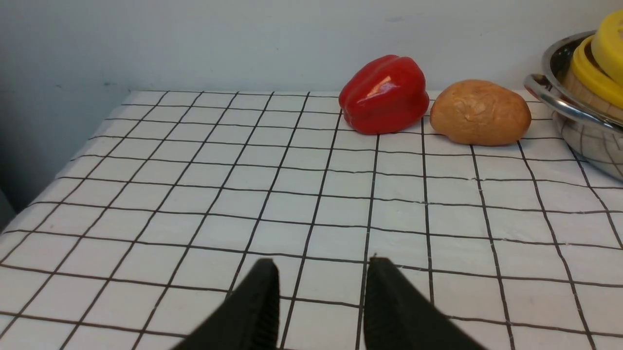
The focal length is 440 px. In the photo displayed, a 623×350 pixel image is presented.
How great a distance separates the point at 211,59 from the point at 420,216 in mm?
336

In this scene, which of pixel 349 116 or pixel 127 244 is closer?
pixel 127 244

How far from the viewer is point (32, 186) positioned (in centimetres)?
70.7

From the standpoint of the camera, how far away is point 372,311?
10.5 centimetres

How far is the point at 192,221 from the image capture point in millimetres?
367

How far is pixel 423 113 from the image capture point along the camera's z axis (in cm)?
47.3

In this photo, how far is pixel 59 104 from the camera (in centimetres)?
60.7

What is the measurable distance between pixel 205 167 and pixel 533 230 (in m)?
0.294

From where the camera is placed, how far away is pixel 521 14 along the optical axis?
48.3 cm

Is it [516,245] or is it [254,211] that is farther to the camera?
[254,211]

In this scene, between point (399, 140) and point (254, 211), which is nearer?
point (254, 211)

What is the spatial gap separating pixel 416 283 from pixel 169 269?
0.179 metres

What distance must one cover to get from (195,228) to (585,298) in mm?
286

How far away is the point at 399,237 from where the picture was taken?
341mm

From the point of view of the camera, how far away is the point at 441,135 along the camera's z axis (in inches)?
18.03

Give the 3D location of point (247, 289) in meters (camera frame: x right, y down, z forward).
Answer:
(-0.014, 0.024, 0.095)

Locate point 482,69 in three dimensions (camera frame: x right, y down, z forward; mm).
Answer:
(201, -132, 526)
